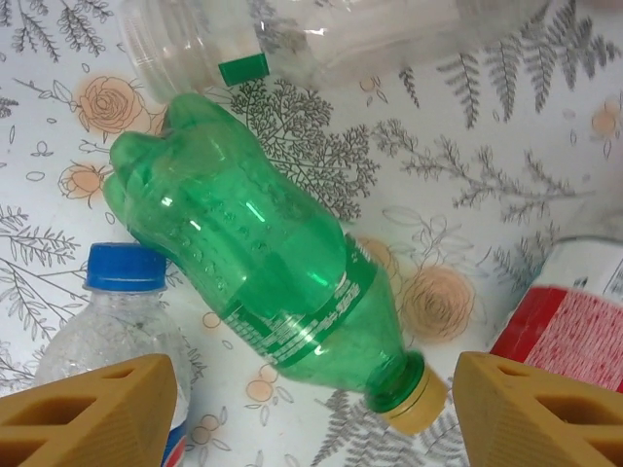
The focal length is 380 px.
Q: Always grabbing the leftmost remaining item in view, which of the red-labelled bottle seen at x=570, y=326 or the green bottle seen at x=254, y=264 gets picked second?
A: the red-labelled bottle
Q: From the viewpoint of someone looking back toward the camera, is the red-labelled bottle seen at x=570, y=326 left of the green bottle seen at x=254, y=264?
A: yes
